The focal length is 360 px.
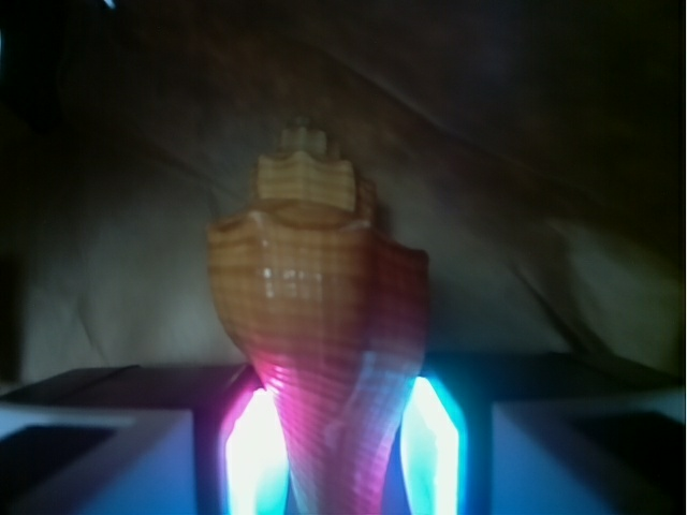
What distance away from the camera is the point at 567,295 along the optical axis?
74mm

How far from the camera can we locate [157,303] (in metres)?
0.081

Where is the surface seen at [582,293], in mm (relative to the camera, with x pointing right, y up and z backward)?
(55, -7, -73)

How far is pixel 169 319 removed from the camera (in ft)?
0.261

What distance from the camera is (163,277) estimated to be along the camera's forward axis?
3.26 inches

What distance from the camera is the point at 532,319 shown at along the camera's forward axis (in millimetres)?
73

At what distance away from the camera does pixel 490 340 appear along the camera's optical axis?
7.3cm

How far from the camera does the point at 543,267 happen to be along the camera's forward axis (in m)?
0.076

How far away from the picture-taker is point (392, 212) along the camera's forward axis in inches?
3.24

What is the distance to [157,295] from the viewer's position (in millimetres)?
81

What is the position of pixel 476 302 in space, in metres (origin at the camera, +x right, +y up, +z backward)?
(0.032, -0.009, -0.076)
